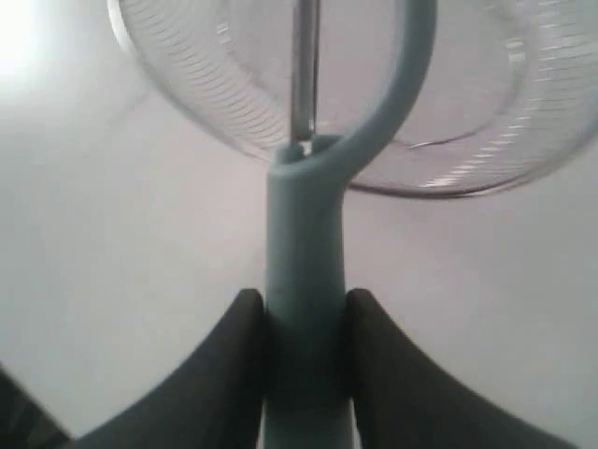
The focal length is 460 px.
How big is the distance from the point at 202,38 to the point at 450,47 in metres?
0.179

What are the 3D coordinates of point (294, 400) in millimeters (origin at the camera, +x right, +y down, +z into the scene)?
(-1, 43, 102)

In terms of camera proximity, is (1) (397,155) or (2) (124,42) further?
(2) (124,42)

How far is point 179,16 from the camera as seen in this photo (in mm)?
350

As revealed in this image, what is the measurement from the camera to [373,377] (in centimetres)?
7.6

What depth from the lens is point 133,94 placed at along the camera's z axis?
0.374 metres

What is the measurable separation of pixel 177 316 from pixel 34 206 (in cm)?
17.0

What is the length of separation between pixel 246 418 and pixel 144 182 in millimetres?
285

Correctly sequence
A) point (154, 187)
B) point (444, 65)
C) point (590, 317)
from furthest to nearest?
point (154, 187), point (444, 65), point (590, 317)

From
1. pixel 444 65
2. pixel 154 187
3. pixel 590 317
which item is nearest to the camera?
pixel 590 317

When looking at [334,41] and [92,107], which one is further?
[92,107]

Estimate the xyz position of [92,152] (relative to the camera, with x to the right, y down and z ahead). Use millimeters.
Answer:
(-167, -41, 378)

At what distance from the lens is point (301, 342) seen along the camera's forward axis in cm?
10.2

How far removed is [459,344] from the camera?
255mm

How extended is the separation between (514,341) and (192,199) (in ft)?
0.737

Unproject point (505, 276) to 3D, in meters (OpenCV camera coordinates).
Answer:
(0.114, 0.040, 0.254)

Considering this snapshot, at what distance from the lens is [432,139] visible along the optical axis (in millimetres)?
278

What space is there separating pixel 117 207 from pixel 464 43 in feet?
0.892

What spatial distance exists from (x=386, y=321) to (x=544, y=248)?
192 mm

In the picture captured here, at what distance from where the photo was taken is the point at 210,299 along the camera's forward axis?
314 mm

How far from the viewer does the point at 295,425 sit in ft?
0.333

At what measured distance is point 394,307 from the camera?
0.271m

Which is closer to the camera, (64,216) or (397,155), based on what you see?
(397,155)
